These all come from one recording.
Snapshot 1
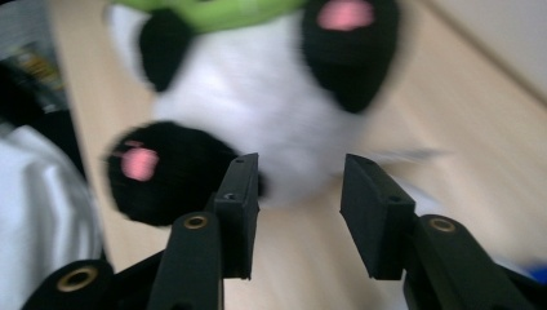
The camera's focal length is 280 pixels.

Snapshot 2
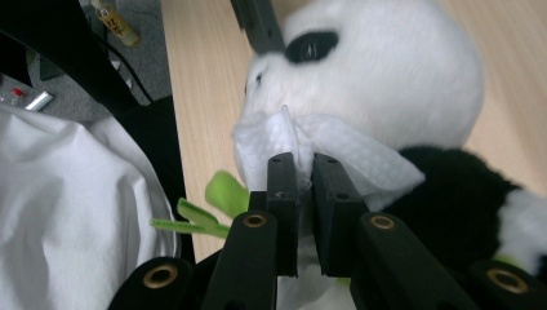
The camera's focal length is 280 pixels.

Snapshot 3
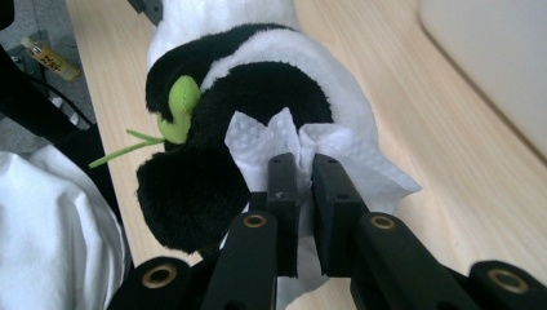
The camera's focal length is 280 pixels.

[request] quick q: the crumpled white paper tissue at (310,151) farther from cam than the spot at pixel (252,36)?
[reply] No.
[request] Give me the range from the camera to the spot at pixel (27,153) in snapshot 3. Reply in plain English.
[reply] The spot at pixel (27,153) in snapshot 3 sits 402 mm from the camera.
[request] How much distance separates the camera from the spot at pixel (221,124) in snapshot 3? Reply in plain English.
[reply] From the lens, the spot at pixel (221,124) in snapshot 3 is about 132 mm away.
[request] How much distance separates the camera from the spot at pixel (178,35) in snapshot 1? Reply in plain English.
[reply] The estimated depth of the spot at pixel (178,35) in snapshot 1 from the camera is 151 mm.
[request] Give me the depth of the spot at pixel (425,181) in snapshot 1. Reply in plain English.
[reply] The spot at pixel (425,181) in snapshot 1 lies at roughly 206 mm from the camera.
